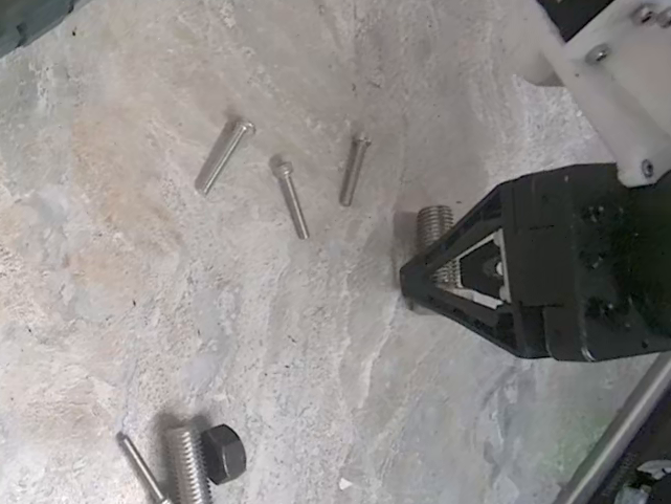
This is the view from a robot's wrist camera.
I want to know how far the spot at (230, 331) is from the camera. Answer: Approximately 0.330 m
From this vantage point, how far off is the spot at (87, 1)? Answer: Approximately 0.291 m
Which object has the greater depth, the spot at (354, 397) or the spot at (60, 188)? Answer: The spot at (354, 397)
